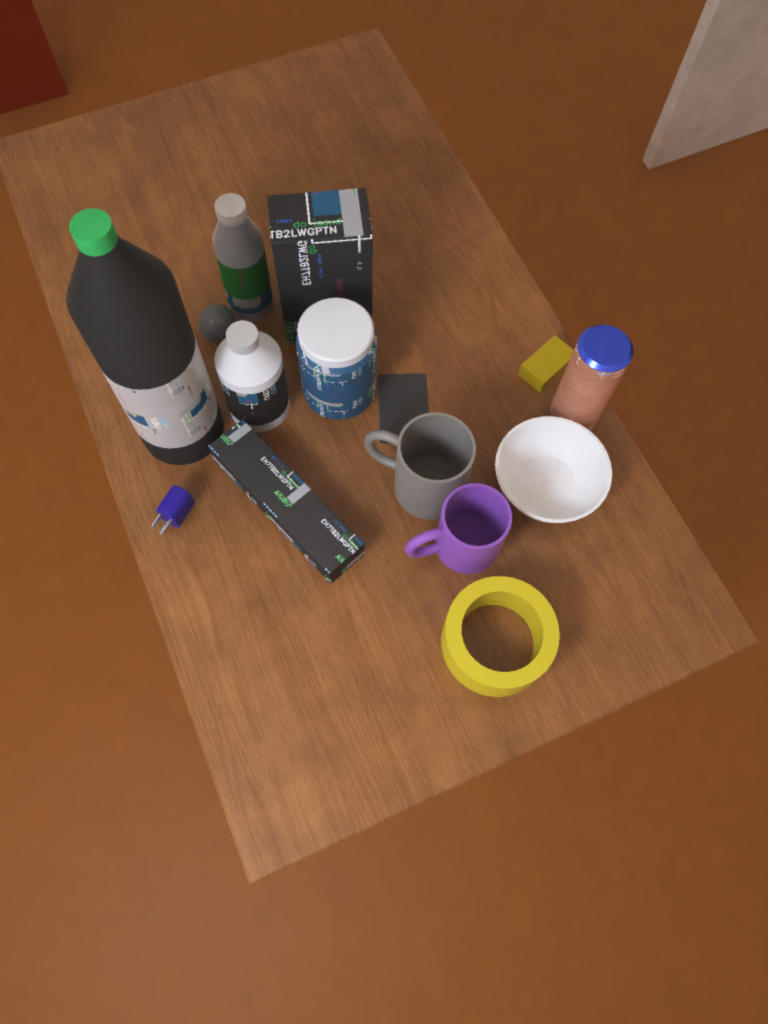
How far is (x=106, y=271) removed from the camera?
0.597 m

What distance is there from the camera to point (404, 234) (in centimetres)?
96.7

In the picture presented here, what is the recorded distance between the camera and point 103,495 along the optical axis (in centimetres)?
156.6

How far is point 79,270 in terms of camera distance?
604mm

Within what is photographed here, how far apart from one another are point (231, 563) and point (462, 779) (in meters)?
0.306

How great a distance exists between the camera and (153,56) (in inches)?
79.26

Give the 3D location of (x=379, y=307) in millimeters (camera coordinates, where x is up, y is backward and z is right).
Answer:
(237, -927, -5)

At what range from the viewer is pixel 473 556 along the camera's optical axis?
758 millimetres

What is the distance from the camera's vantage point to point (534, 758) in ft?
4.583

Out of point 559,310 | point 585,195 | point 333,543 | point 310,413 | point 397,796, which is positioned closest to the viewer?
point 397,796

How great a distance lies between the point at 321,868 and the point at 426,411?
2.772 ft

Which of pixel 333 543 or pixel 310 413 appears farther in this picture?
pixel 310 413

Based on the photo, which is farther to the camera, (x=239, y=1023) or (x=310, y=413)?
(x=239, y=1023)

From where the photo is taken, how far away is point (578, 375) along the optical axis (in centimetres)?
77.5

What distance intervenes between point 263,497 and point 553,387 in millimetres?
346

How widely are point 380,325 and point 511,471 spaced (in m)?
0.233

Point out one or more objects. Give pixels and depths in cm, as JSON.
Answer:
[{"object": "bowl", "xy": [553, 469], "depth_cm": 84.9}, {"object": "can", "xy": [592, 374], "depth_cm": 75.8}]

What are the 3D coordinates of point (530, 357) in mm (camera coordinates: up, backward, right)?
(170, -882, 161)
